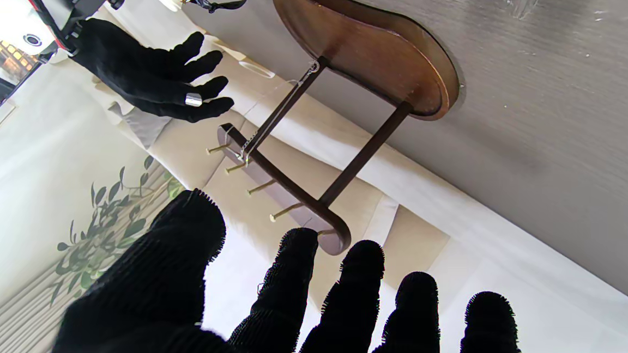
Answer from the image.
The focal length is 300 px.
(1) Does the point at (x=244, y=259) lie beyond 35 centimeters of the camera?
Solution: yes
(2) Given the point at (x=123, y=41) and the point at (x=622, y=47), return the one farther from the camera.
Solution: point at (x=123, y=41)
(3) Please estimate how far the point at (x=622, y=47) lies from the point at (x=34, y=213). I need it in centimetres.
Solution: 105.6
(4) Find out if the point at (x=623, y=129) is farther than 8 centimeters from the camera
Solution: yes
